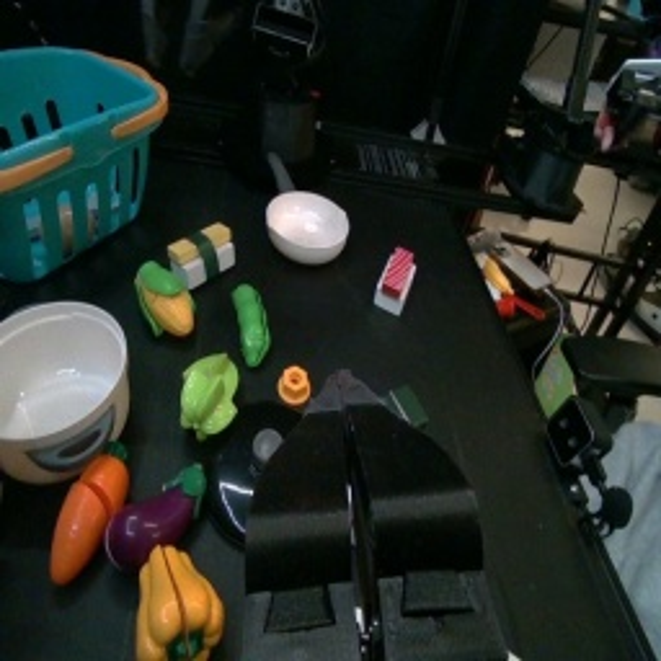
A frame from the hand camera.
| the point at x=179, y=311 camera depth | 43 centimeters |
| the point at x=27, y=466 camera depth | 29 centimeters |
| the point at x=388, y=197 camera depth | 71 centimeters |
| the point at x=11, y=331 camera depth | 34 centimeters |
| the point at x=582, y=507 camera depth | 40 centimeters |
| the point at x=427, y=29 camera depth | 81 centimeters |
